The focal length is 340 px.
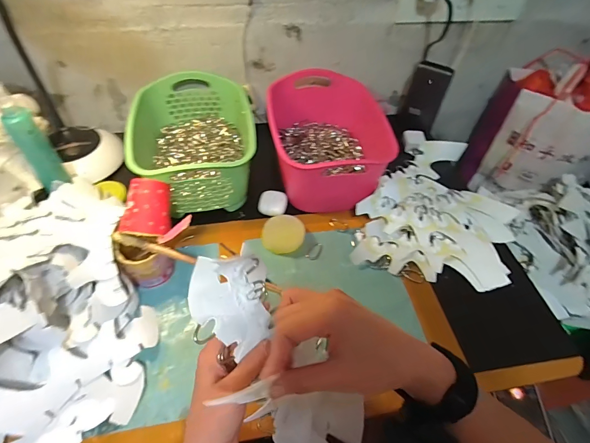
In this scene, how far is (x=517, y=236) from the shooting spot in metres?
0.66

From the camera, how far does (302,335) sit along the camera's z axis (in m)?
0.24

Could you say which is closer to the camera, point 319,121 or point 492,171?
point 319,121

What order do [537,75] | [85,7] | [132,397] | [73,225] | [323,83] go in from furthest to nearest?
[537,75] → [323,83] → [85,7] → [73,225] → [132,397]

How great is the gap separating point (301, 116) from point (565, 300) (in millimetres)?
597

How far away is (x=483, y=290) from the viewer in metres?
0.51

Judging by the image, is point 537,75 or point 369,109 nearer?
point 369,109

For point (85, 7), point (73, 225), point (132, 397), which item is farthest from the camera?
point (85, 7)

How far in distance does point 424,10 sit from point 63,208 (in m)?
0.69

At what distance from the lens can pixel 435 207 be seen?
1.964 feet

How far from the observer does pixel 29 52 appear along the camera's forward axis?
21.91 inches

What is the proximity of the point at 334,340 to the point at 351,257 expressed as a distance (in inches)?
11.50

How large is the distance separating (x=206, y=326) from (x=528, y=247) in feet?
2.04

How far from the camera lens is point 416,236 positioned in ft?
1.82

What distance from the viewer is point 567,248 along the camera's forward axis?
1.965ft

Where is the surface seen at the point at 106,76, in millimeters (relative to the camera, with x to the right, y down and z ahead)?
(-341, -262, 610)

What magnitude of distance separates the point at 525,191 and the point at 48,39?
101.0cm

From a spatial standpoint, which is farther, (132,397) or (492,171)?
(492,171)

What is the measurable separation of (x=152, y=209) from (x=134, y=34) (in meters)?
0.32

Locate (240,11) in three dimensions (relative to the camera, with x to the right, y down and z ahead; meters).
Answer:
(-0.091, -0.351, 0.565)

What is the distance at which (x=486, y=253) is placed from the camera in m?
0.54

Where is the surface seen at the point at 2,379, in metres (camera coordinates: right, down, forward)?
(-0.332, 0.179, 0.383)

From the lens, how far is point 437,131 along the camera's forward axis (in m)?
0.92
